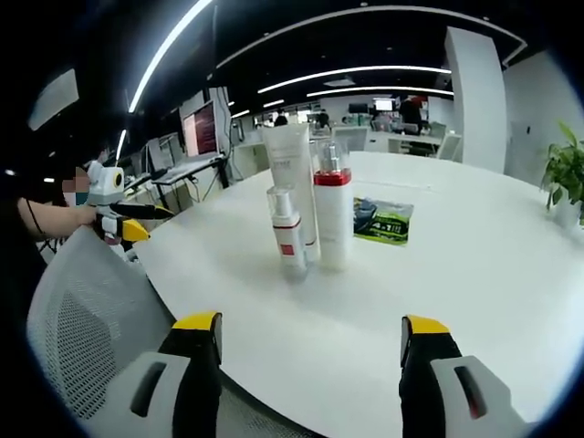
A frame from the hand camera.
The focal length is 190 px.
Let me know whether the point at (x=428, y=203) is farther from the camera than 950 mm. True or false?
false
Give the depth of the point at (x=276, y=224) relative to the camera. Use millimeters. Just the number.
210
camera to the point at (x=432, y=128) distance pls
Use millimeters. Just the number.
2655
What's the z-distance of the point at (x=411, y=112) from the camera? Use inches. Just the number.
121.0
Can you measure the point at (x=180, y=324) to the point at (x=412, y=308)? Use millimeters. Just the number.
219
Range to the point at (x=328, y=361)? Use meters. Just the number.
0.147
